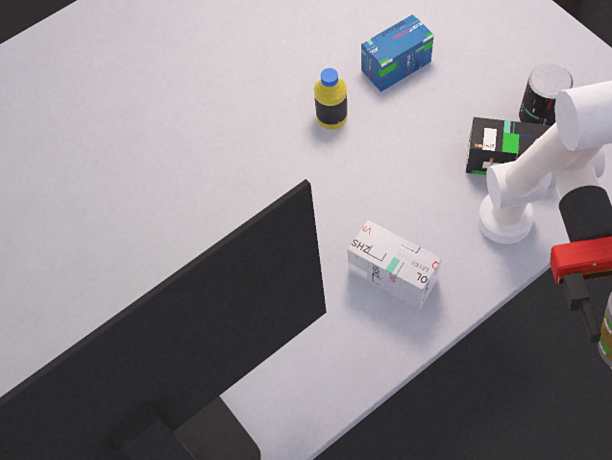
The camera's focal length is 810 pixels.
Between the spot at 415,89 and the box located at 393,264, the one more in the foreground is the box located at 393,264.
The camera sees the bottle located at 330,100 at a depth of one hundred thirty-nine centimetres.
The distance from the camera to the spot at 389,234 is one hundred twenty-seven centimetres.
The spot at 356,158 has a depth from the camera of one hundred forty-four centimetres.
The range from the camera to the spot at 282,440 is one hundred twenty-two centimetres.
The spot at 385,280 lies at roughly one hundred twenty-eight centimetres from the camera.
